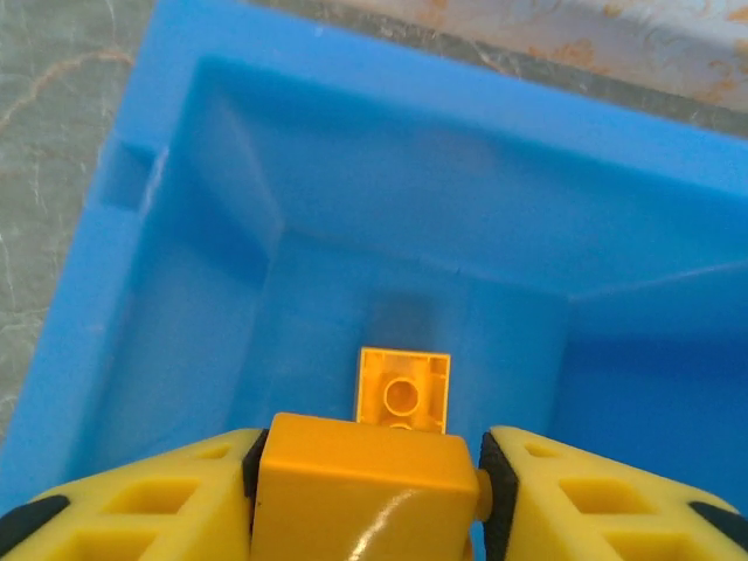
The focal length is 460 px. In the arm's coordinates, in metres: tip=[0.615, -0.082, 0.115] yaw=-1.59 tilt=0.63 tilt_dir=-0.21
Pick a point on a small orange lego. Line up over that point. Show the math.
Small orange lego: pixel (403, 385)
Going straight down, the gripper lands at: (374, 451)
Offset right in the image ~ 0.018 m
Offset up in the image ~ 0.009 m
Image right, in the arm's axes = (cos(yaw), sin(yaw)) = (cos(-1.59), sin(-1.59)) = (-0.019, -1.000)
Image up, in the arm's axes = (-sin(yaw), cos(yaw)) = (1.000, -0.019)
Move = offset right * image right + offset up * image up = 0.018 * (-0.019, -1.000) + 0.009 * (1.000, -0.019) = (0.009, -0.018) m
New position = tip + move = (0.615, -0.082) + (0.009, -0.018) = (0.624, -0.100) m
Distance to move = sqrt(0.009**2 + (-0.018)**2) = 0.02012 m
Already lined up (within 0.02 m)? 0.02012 >= 0.02, so no
